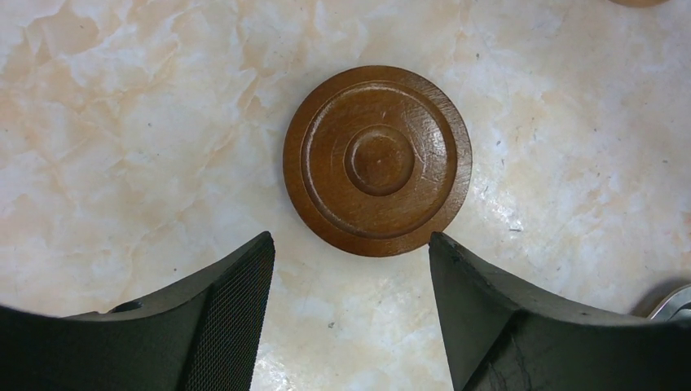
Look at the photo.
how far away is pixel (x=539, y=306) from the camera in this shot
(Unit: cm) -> 7.4
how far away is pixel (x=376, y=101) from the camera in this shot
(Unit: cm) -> 20.3
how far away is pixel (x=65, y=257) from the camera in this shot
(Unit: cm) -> 19.6
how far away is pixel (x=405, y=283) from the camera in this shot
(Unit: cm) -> 21.6
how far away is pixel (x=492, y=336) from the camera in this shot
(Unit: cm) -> 8.5
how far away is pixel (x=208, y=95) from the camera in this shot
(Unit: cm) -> 20.1
